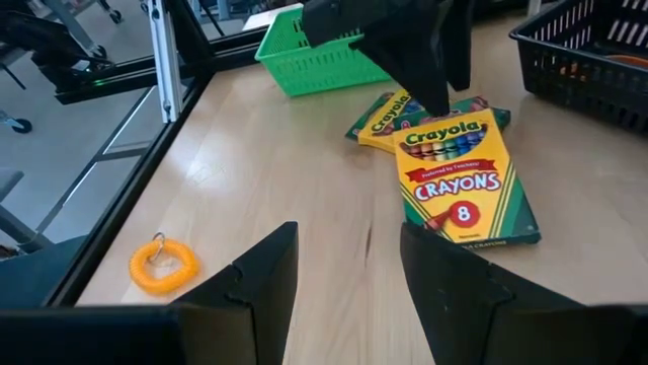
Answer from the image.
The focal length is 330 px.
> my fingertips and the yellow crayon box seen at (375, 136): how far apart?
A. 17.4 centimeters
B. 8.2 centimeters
A. 17.4 centimeters
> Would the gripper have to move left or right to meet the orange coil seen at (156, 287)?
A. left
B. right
A. left
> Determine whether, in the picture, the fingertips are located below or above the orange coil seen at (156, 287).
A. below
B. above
B. above
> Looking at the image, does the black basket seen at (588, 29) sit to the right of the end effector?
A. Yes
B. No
A. Yes
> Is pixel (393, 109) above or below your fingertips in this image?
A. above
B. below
A. above
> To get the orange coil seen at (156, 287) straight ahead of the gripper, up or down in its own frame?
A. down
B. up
A. down
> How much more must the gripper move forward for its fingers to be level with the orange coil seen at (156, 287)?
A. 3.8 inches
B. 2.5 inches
A. 3.8 inches
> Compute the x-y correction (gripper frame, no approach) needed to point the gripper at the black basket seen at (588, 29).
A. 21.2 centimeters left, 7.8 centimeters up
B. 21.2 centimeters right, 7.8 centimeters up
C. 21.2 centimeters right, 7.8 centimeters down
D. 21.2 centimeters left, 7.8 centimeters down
B. 21.2 centimeters right, 7.8 centimeters up
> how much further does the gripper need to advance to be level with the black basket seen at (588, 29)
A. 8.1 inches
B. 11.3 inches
A. 8.1 inches
